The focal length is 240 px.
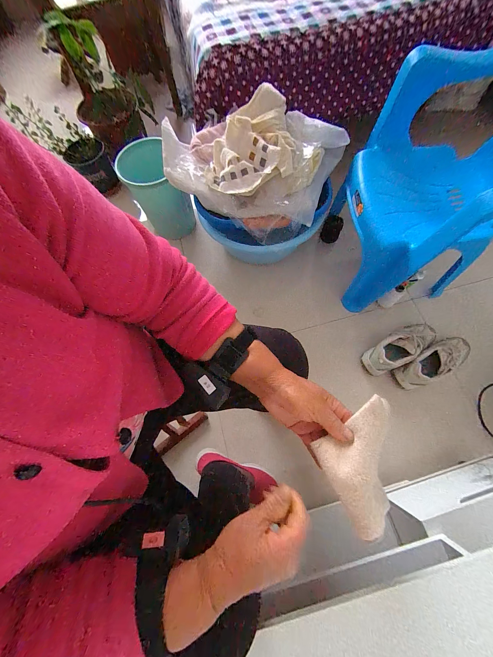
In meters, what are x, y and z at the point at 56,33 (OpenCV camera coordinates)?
(-0.720, -1.119, 0.898)

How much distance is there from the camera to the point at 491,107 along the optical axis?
95.3 centimetres

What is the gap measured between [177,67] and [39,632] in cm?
194.4

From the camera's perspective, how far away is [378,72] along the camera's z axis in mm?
716

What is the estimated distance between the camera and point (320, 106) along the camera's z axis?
2.541ft

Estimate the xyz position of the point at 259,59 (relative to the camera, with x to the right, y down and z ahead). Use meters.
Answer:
(0.036, -0.746, 0.658)

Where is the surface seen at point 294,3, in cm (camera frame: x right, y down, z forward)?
(12.7, -86.1, 62.8)

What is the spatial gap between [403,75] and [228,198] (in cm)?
50.5

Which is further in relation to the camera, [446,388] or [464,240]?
[446,388]

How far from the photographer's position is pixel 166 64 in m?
1.217

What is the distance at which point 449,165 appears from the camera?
685mm

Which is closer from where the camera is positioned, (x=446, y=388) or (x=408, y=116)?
(x=408, y=116)

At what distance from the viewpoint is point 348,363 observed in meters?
0.841

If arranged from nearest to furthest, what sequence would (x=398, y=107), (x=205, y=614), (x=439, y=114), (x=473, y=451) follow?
(x=205, y=614), (x=398, y=107), (x=473, y=451), (x=439, y=114)

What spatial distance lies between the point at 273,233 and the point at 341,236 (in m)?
0.350

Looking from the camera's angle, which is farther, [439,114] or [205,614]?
[439,114]

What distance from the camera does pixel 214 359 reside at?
12.68 inches

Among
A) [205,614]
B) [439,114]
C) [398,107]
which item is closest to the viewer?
[205,614]

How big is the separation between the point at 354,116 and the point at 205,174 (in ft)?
2.006

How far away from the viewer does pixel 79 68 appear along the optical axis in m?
0.938

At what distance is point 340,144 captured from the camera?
669 millimetres

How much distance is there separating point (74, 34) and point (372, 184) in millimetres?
1237
